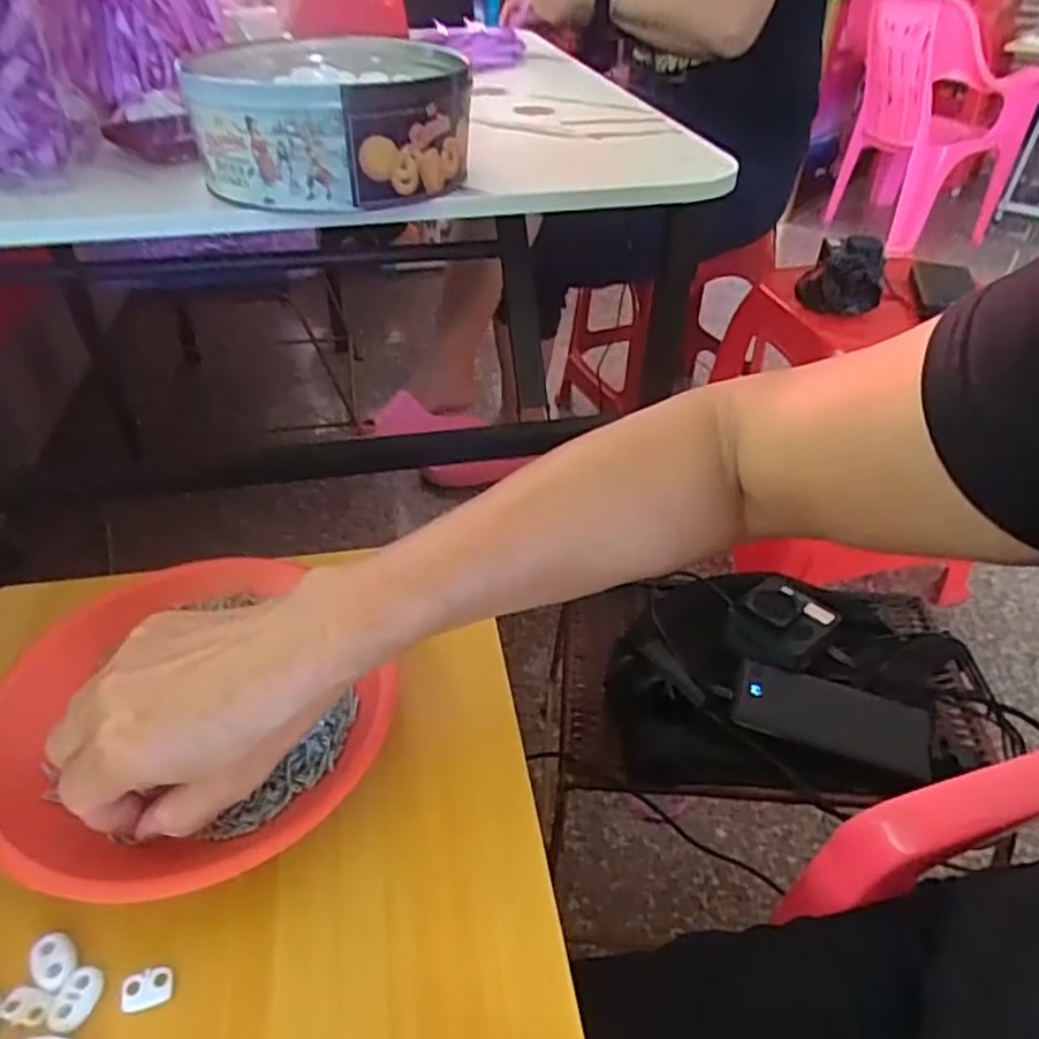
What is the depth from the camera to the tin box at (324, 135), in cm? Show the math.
Edge pixels: (189, 118), (470, 103)
Actual size across the line of sight ≈ 20.6 cm
Apparent size = √((470 - 189)² + (118 - 103)²) = 281 px
Focal length ≈ 750 px
Distance = focal length · actual size / apparent size = 750 · 20.6 / 281 = 55.0 cm
